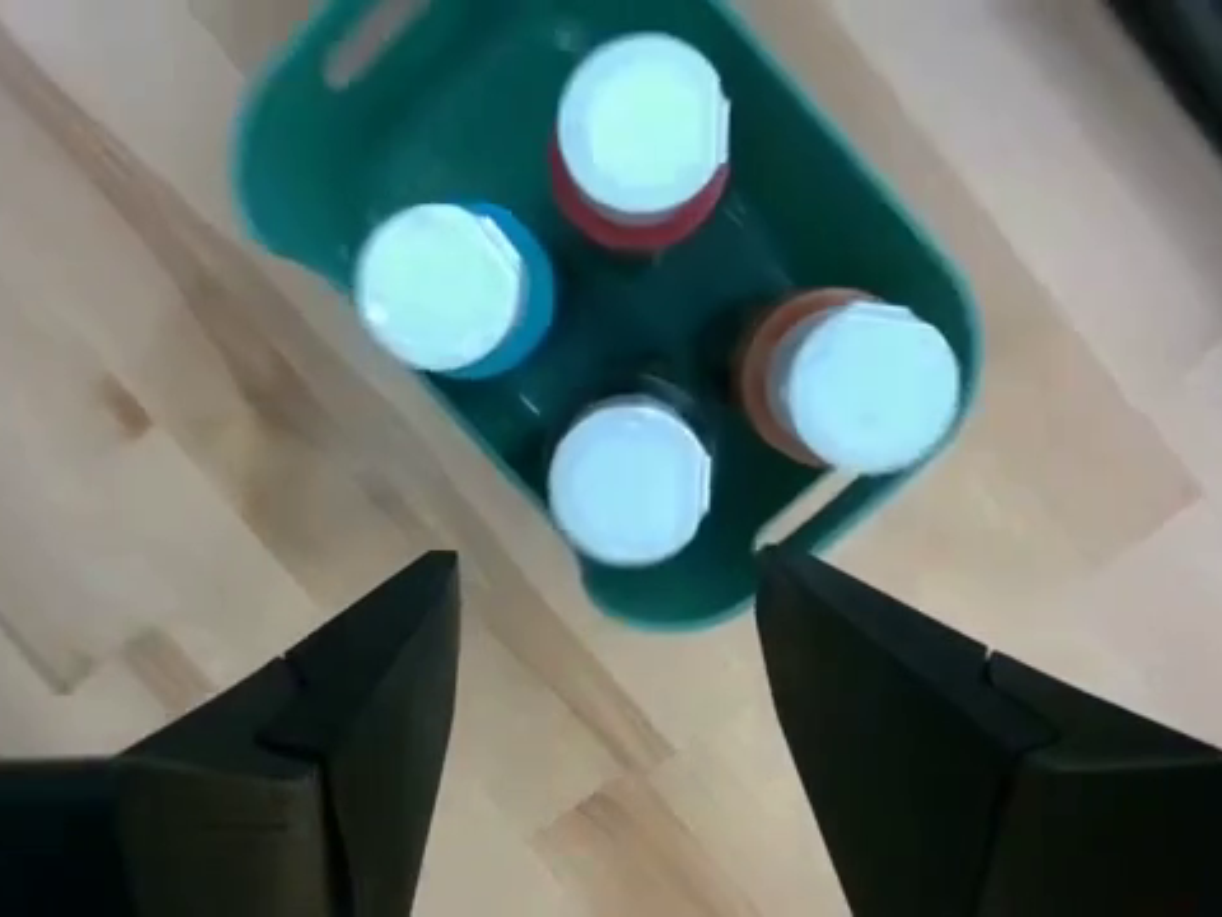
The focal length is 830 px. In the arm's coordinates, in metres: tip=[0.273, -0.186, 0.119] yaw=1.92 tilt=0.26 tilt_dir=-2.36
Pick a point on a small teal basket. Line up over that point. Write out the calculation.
Small teal basket: pixel (617, 334)
Going straight down, the gripper lands at: (632, 539)
Error right in the image ≈ -0.006 m
Error up in the image ≈ 0.036 m
Image right, in the arm's axes = (cos(yaw), sin(yaw)) = (cos(1.92), sin(1.92)) = (-0.342, 0.940)
Image up, in the arm's axes = (-sin(yaw), cos(yaw)) = (-0.940, -0.342)
Move = error right × image right + error up × image up = -0.006 × (-0.342, 0.940) + 0.036 × (-0.940, -0.342) = (-0.032, -0.018) m
Goal = tip + move = (0.273, -0.186) + (-0.032, -0.018) = (0.241, -0.204) m
Distance to move = √((-0.032)² + (-0.018)²) = 0.037 m
Lined up before the move (within 0.02 m)? 0.037 ≥ 0.02, so no
